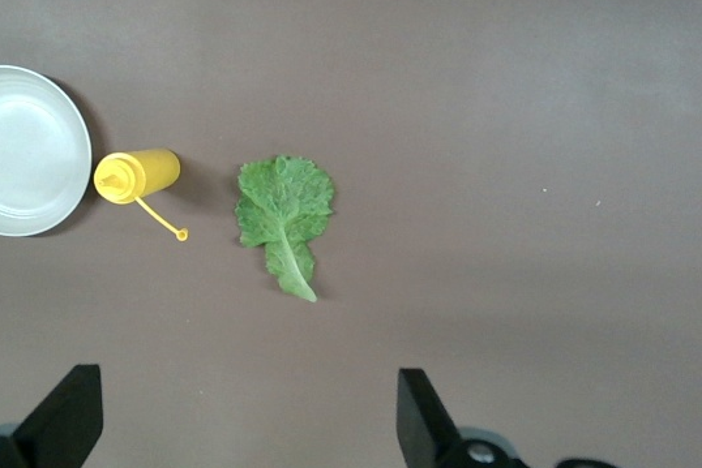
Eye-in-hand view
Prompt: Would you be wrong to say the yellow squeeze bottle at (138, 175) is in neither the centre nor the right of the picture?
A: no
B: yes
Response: A

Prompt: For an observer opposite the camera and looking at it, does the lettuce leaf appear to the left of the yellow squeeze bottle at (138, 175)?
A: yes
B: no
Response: A

